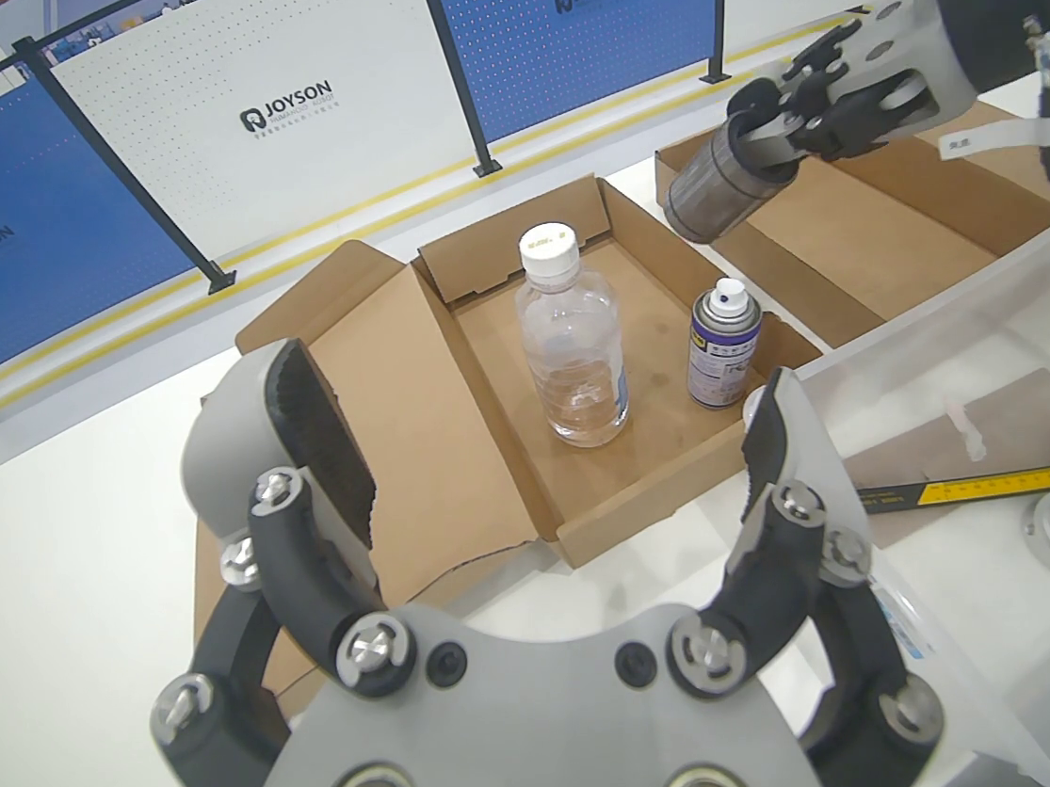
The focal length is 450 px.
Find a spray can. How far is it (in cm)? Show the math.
Pixel: (727, 317)
Edges: (691, 339), (754, 347)
Apparent span = sqrt((754 - 691)^2 + (347 - 339)^2) = 64 px
True span: about 4.0 cm
Distance = focal length * true span / apparent span = 450 * 4.0 / 64 = 28.1 cm
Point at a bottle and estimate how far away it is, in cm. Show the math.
Pixel: (564, 300)
Edges: (524, 343), (619, 326)
Apparent span = sqrt((619 - 524)^2 + (343 - 326)^2) = 97 px
True span: about 5.8 cm
Distance = focal length * true span / apparent span = 450 * 5.8 / 97 = 26.9 cm
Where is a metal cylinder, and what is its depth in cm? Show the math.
Pixel: (732, 176)
Edges: (677, 232), (773, 136)
Apparent span = sqrt((773 - 677)^2 + (232 - 136)^2) = 136 px
True span: about 8.1 cm
Distance = focal length * true span / apparent span = 450 * 8.1 / 136 = 26.8 cm
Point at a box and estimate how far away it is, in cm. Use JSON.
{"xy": [418, 352], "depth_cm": 37.3}
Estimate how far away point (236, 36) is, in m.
1.69
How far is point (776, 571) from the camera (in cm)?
7.1
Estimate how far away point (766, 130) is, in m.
0.24
